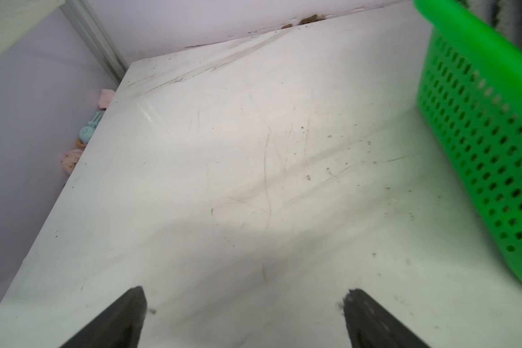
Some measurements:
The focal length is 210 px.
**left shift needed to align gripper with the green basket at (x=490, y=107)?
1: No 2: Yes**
1

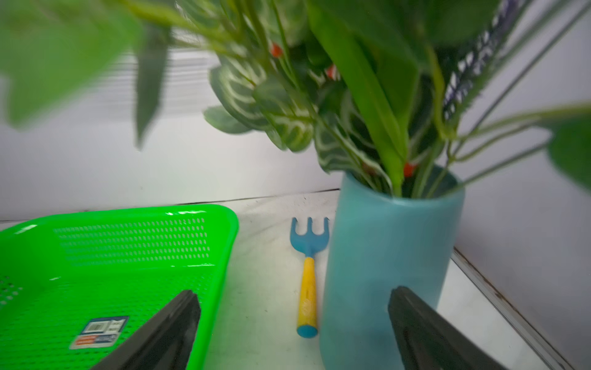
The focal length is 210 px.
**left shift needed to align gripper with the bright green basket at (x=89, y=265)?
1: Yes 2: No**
1

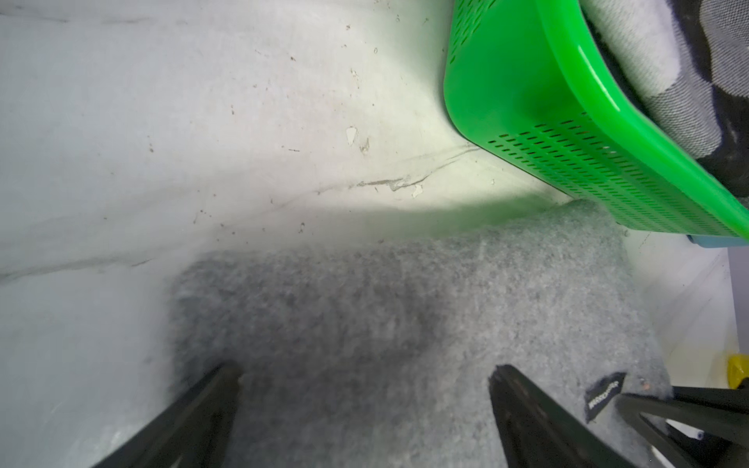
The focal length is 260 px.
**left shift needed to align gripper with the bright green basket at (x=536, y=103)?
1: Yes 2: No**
2

